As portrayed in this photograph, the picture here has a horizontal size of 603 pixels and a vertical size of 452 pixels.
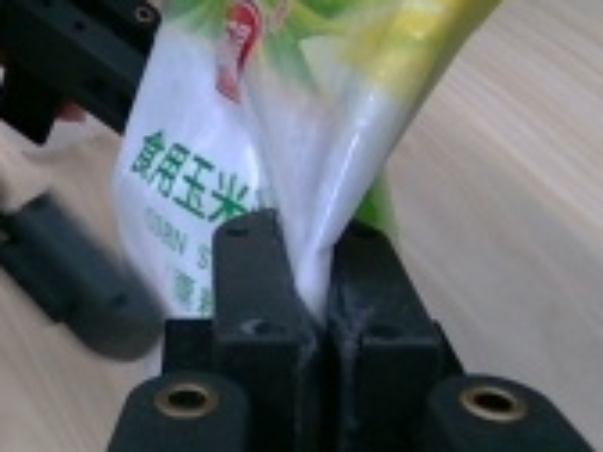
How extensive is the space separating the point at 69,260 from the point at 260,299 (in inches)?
3.21

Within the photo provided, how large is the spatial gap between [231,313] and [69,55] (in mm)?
135

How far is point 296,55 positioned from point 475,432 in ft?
0.179

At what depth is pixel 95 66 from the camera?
19.3 cm

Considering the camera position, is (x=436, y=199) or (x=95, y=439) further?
(x=436, y=199)

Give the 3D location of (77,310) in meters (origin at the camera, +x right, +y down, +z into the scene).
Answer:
(-0.046, 0.017, 0.156)

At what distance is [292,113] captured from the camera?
0.331 feet

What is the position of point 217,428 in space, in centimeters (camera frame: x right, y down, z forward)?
(-0.7, 1.7, 6.7)

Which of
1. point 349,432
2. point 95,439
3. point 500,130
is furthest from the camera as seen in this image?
point 500,130

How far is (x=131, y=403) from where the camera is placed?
0.229ft

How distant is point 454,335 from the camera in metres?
0.276

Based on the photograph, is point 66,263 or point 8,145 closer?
point 66,263

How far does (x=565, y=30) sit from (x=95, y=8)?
10.05 inches

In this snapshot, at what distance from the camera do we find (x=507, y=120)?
0.345 metres

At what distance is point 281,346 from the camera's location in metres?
0.076

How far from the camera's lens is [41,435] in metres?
0.260

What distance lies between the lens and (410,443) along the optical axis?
0.077m

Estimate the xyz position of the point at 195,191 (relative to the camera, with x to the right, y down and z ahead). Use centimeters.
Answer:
(-1.8, -0.6, 12.7)

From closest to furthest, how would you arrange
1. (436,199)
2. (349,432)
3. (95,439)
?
(349,432) < (95,439) < (436,199)

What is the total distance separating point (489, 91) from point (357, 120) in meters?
0.285

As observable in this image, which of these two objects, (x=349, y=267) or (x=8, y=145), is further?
(x=8, y=145)

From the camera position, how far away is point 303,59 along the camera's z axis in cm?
10.0
